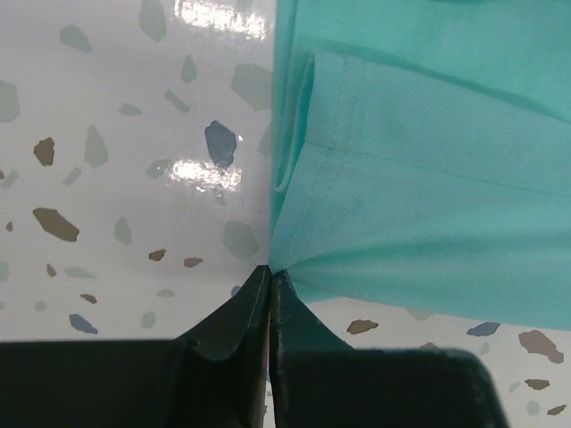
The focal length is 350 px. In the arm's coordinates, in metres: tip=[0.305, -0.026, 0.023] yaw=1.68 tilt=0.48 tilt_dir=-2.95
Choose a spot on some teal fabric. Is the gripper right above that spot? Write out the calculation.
Teal fabric: pixel (421, 153)
Where the gripper would land: (273, 264)
Offset right in the picture ≈ 0.060 m
Offset up in the picture ≈ 0.050 m
Picture right, in the arm's axes = (cos(yaw), sin(yaw)) = (cos(1.68), sin(1.68)) = (-0.109, 0.994)
Picture up, in the arm's axes = (-sin(yaw), cos(yaw)) = (-0.994, -0.109)
Move = offset right × picture right + offset up × picture up = 0.060 × (-0.109, 0.994) + 0.050 × (-0.994, -0.109) = (-0.056, 0.054) m
Goal = tip + move = (0.305, -0.026) + (-0.056, 0.054) = (0.249, 0.028) m
Length of the move = √((-0.056)² + 0.054²) = 0.078 m
Lined up (within 0.02 m)? 0.078 ≥ 0.02, so no
